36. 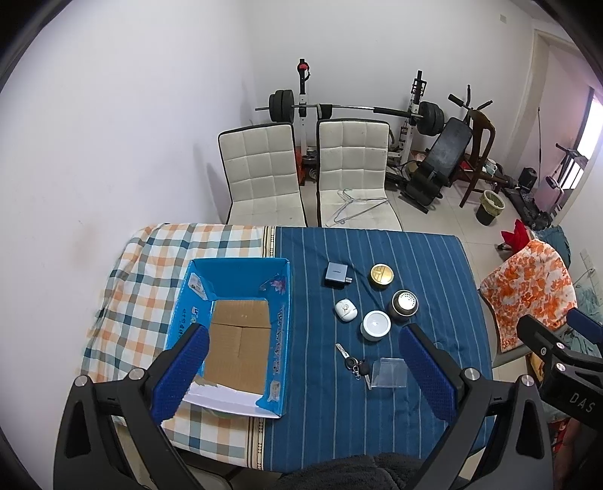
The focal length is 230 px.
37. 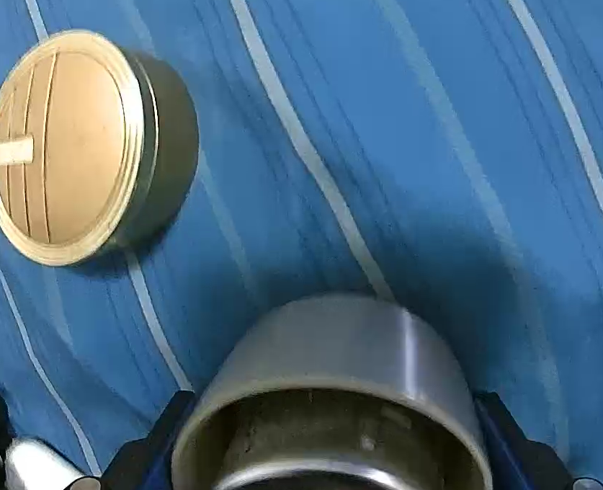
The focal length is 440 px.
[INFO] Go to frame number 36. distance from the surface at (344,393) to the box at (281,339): 20 centimetres
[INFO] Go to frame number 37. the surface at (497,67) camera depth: 10 centimetres
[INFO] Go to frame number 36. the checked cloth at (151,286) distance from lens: 63 centimetres
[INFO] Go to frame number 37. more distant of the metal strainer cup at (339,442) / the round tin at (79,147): the round tin
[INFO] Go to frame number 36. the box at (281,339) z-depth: 45 centimetres
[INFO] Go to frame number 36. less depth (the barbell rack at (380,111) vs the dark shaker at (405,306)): the dark shaker
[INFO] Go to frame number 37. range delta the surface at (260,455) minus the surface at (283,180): -4 centimetres
